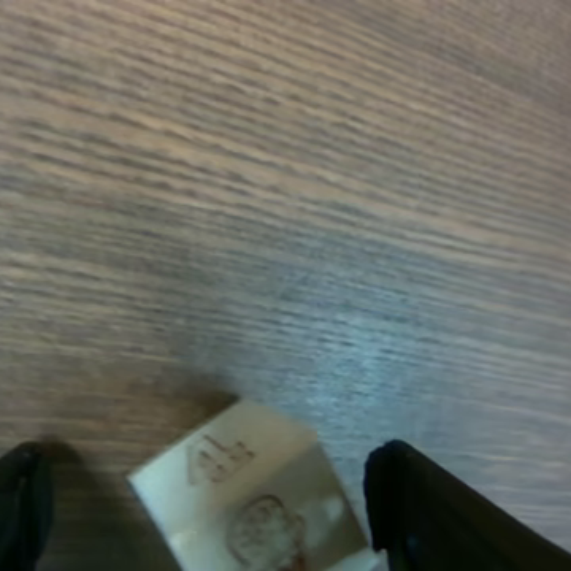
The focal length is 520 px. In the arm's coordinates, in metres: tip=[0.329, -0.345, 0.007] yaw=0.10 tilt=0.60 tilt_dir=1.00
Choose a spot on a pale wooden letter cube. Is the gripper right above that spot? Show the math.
Pale wooden letter cube: at (248, 500)
Spot straight below the gripper: (211, 469)
Gap right in the image ≈ 0.002 m
Gap up in the image ≈ -0.002 m
Image right, in the arm's axes = (cos(yaw), sin(yaw)) = (cos(0.10), sin(0.10)) = (0.995, 0.100)
Image up, in the arm's axes = (-sin(yaw), cos(yaw)) = (-0.100, 0.995)
Move = gap right × image right + gap up × image up = 0.002 × (0.995, 0.100) + (-0.002) × (-0.100, 0.995) = (0.002, -0.002) m
Goal = tip + move = (0.329, -0.345) + (0.002, -0.002) = (0.331, -0.347) m
Length of the move = √(0.002² + (-0.002)²) = 0.003 m
Lined up (within 0.02 m)? 0.003 < 0.02, so yes
